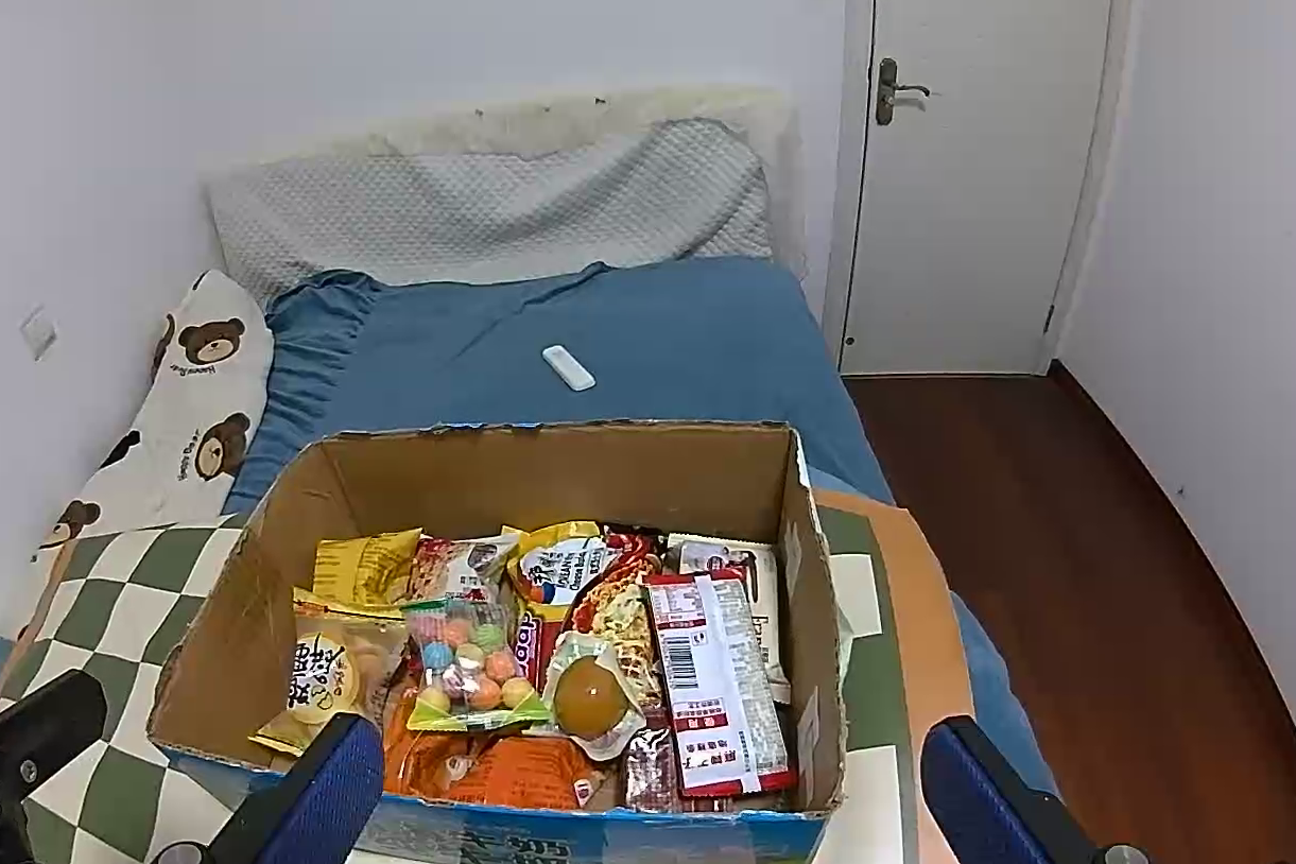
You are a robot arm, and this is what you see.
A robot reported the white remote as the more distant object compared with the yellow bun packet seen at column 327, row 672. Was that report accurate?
Yes.

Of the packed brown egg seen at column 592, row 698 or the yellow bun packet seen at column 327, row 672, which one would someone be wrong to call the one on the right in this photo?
The yellow bun packet.

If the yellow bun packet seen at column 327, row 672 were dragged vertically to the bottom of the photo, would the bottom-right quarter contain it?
No.

